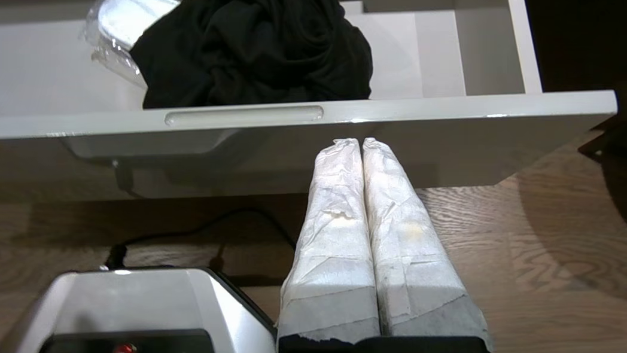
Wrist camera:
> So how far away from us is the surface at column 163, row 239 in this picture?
90.6 cm
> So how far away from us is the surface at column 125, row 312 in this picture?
61.4 cm
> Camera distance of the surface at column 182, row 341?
59.6 cm
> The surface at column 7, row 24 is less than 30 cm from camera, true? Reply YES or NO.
NO
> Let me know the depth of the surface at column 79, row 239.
92.2 cm
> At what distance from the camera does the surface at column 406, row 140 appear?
33.5 cm
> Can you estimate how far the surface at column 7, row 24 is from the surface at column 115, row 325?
49.4 cm
